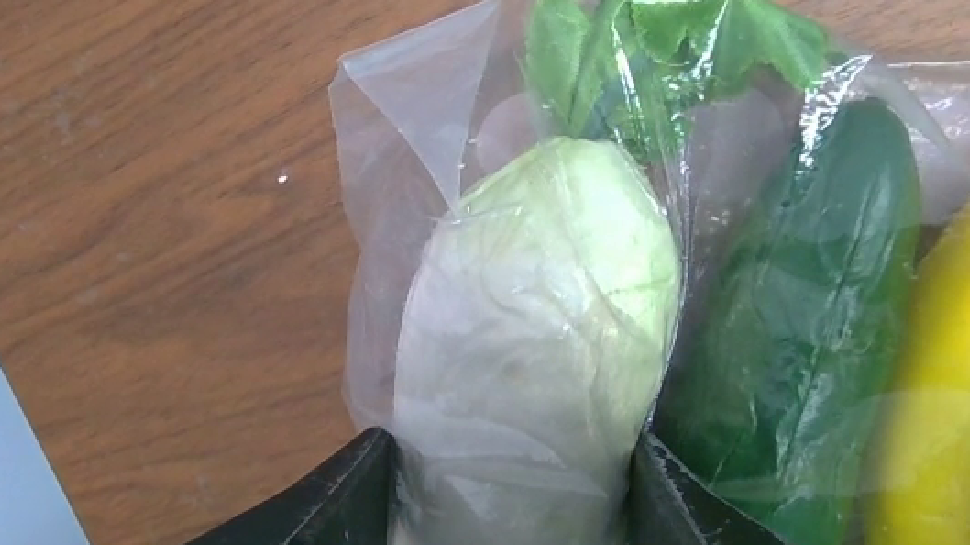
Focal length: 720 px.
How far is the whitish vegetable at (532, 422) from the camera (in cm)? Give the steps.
Physical size ≈ 4.5 cm
Opposite edges: (395, 391), (631, 445)
Apparent size = √((631 − 395)² + (445 − 391)²) = 242 px
Depth = focal length × physical size / apparent size = 720 × 4.5 / 242 = 13.4 cm
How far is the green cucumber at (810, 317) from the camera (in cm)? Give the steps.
Physical size ≈ 3.8 cm
Opposite edges: (710, 289), (897, 342)
Apparent size = √((897 − 710)² + (342 − 289)²) = 194 px
Depth = focal length × physical size / apparent size = 720 × 3.8 / 194 = 14.1 cm
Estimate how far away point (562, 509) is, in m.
0.13
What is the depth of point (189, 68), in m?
0.17
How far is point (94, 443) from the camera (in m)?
0.20
